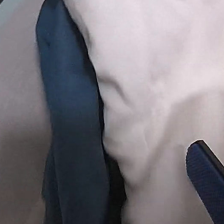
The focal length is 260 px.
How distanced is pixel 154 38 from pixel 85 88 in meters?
0.05

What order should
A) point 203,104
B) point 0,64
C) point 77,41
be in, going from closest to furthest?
point 203,104, point 77,41, point 0,64

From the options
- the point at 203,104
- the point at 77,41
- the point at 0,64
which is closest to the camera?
the point at 203,104

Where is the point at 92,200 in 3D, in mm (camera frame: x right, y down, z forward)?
(-10, 49, 140)

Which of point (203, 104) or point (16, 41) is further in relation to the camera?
point (16, 41)

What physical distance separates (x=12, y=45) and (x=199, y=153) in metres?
0.26

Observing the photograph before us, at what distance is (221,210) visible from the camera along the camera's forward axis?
8.5 centimetres

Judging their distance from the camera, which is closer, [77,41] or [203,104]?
[203,104]

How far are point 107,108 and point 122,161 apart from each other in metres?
0.03

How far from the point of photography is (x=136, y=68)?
0.478 ft

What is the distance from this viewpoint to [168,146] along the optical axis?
13.3 centimetres

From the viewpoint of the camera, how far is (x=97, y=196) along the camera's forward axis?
140 mm

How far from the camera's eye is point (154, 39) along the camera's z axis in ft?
0.50

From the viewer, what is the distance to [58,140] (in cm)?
15.2

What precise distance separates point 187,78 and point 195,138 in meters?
0.04

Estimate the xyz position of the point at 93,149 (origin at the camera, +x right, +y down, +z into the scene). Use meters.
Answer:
(-0.010, 0.021, 0.146)

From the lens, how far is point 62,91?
0.16 m

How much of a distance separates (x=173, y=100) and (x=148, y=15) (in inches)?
2.20

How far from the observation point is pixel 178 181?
0.12 metres

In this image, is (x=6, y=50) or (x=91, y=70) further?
(x=6, y=50)

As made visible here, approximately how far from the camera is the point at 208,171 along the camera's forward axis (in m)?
0.10

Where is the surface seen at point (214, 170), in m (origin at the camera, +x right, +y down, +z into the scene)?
(0.039, 0.023, 0.094)
